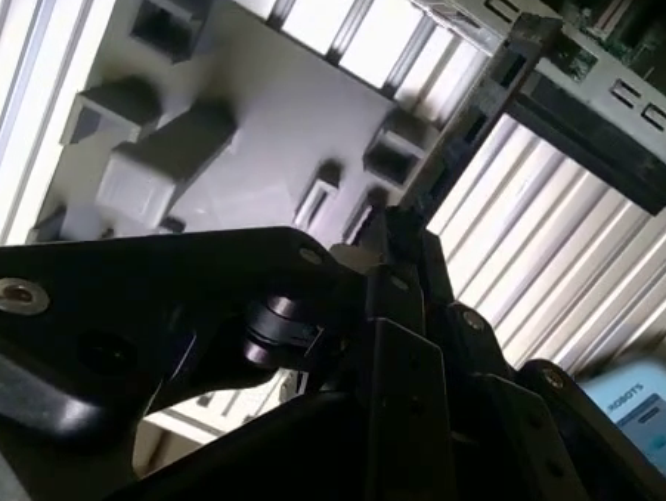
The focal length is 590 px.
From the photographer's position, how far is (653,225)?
1.288 ft

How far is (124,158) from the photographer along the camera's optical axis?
24.6 centimetres

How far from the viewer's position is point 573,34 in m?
0.191

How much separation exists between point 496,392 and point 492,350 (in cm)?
2.2

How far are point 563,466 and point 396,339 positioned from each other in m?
0.031

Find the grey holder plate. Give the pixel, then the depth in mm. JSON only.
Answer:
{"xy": [254, 116], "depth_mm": 373}

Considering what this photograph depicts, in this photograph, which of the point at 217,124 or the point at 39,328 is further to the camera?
the point at 217,124

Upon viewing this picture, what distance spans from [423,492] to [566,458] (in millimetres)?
29

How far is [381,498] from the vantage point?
0.207 feet

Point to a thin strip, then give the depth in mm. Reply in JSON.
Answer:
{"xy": [467, 129], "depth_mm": 157}

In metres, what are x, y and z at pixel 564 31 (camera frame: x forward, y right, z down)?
(0.191, 0.077, -0.073)

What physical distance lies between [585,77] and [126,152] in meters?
0.179

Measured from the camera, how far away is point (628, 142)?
220 millimetres

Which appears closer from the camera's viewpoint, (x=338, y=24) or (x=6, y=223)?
(x=338, y=24)

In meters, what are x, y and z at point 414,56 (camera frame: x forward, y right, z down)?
(0.361, 0.050, -0.119)

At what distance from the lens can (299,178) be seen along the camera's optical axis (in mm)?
388

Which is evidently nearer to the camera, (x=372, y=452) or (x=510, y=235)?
(x=372, y=452)

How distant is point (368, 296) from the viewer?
0.367ft

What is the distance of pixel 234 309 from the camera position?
3.79 inches
